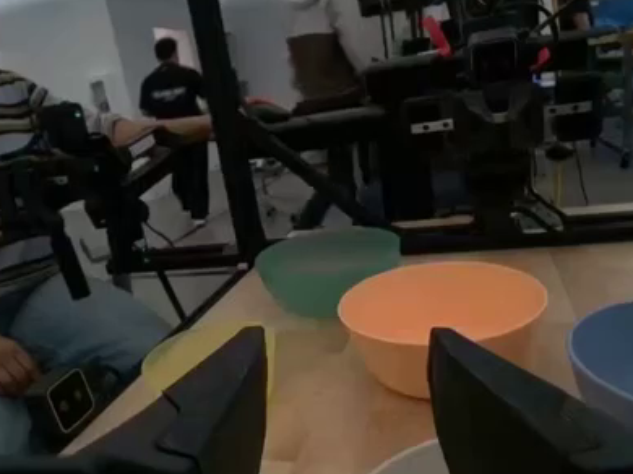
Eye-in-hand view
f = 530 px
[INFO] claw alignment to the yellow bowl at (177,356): Left 119 mm, down 204 mm.
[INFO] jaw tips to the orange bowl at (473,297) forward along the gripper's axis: 362 mm.
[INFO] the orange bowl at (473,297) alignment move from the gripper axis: Right 161 mm, down 153 mm.
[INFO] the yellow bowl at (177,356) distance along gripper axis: 340 mm.
